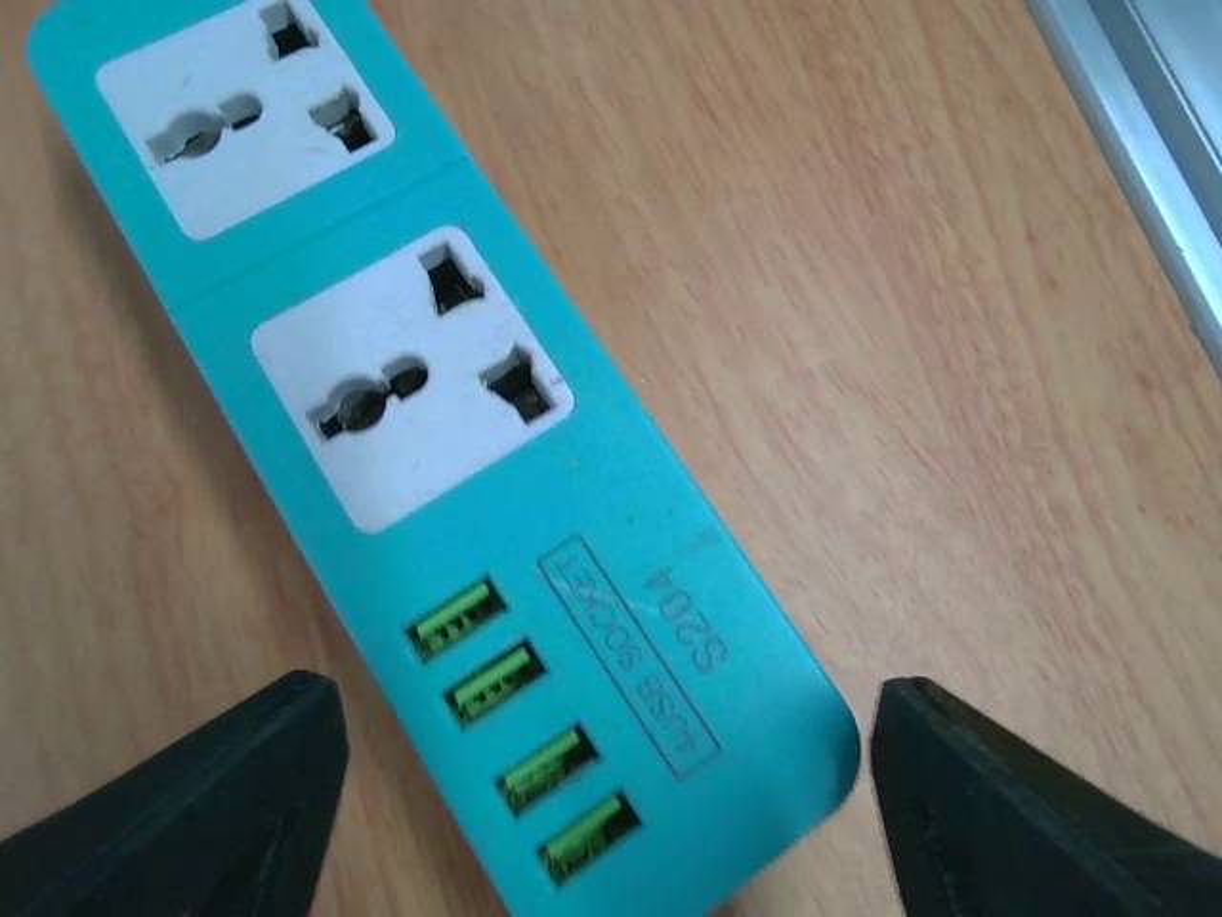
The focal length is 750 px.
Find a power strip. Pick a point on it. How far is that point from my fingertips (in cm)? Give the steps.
Where the fingertips would meet: pixel (609, 717), depth ≈ 9.5 cm
Power strip: pixel (478, 478), depth ≈ 9.9 cm
Ahead = object depth - fingertip depth = 9.9 - 9.5 = 0.4 cm
Right of the fingertips ≈ -1.7 cm
Down from the fingertips ≈ -3.0 cm
Total distance = √(ahead² + right² + down²) = √(0.4² + (-1.7)² + (-3.0)²) = 3.5 cm
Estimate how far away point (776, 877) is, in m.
0.117
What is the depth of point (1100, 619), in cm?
13.0
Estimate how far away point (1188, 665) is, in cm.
12.9
